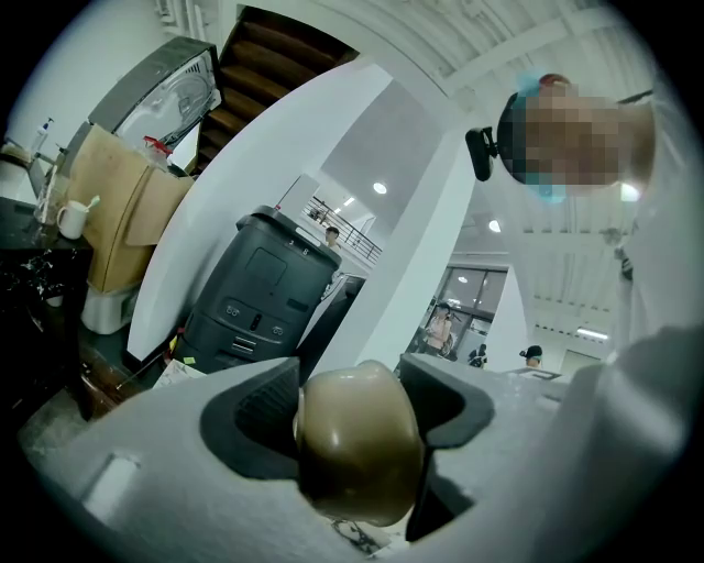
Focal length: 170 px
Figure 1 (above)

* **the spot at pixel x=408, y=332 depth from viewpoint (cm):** 64.1
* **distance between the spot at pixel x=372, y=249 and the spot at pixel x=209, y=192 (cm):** 516.7
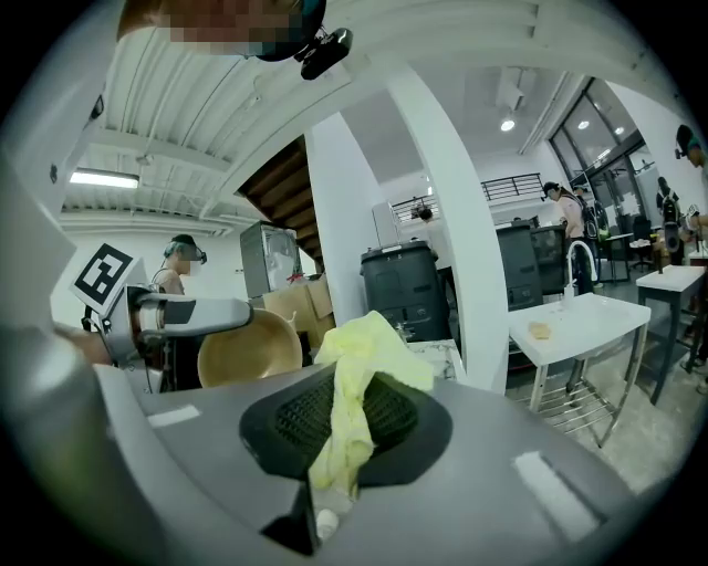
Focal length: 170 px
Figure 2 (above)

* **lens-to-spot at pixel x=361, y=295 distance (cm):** 153.9
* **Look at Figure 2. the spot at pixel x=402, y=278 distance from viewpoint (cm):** 111.4
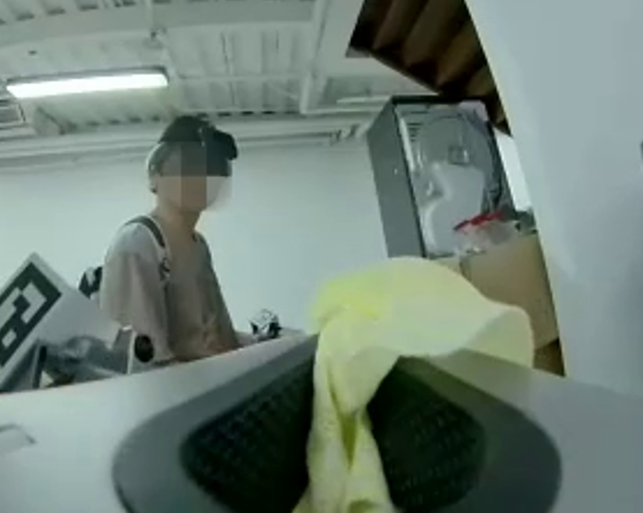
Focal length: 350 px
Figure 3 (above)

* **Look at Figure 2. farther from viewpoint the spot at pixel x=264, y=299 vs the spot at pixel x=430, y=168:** spot at pixel x=264, y=299
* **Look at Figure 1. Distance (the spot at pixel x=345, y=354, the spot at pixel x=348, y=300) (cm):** 47.6
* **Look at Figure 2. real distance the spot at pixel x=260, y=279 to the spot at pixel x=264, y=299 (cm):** 49.7
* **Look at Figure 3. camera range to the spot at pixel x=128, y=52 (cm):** 209.5
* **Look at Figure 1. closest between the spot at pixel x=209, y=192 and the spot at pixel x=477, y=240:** spot at pixel x=209, y=192
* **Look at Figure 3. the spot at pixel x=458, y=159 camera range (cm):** 156.3
